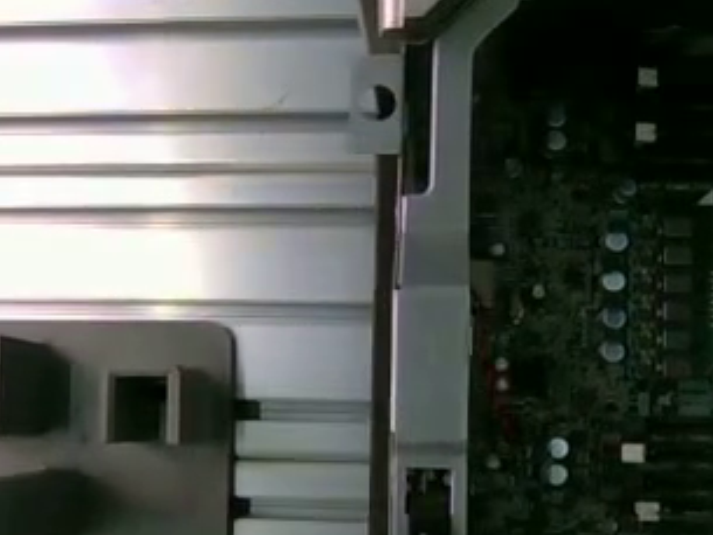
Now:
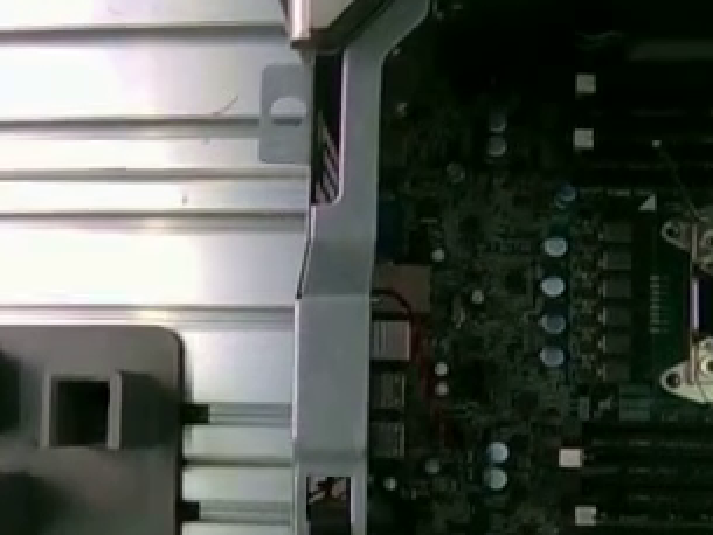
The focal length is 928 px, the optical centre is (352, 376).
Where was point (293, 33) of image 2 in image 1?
[384, 23]
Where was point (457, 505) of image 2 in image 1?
[515, 501]
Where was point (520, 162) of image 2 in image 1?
[579, 157]
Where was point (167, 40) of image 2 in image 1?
[220, 35]
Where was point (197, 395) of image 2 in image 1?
[248, 391]
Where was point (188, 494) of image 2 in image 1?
[240, 490]
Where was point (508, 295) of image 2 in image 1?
[566, 290]
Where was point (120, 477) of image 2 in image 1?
[172, 473]
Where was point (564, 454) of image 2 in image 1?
[626, 449]
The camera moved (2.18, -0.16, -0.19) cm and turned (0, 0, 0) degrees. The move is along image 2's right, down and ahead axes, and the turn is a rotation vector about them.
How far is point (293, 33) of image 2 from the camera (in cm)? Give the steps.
In image 1: (384, 23)
Lens distortion: small
Corrected for the turn = (384, 23) rotated by (0, 0, 0) degrees = (384, 23)
Parallax in x = 384 - 293 = 91 px
Pixels from centre = 384 - 352 = 32 px
Depth = (focal length × move right - pixels from centre × move ahead) / parallax = (928 × 2.18 - 32 × (-0.19)) / 91 = (2023.04 - (-6.08)) / 91 = 2029.12 / 91 = 22.3 cm
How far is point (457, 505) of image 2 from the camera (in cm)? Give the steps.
In image 1: (515, 501)
Lens distortion: small
Corrected for the turn = (515, 501) rotated by (0, 0, 0) degrees = (515, 501)
Parallax in x = 515 - 457 = 58 px
Pixels from centre = 515 - 352 = 163 px
Depth = (focal length × move right - pixels from centre × move ahead) / parallax = (928 × 2.18 - 163 × (-0.19)) / 58 = (2023.04 - (-30.97)) / 58 = 2054.01 / 58 = 35.4 cm
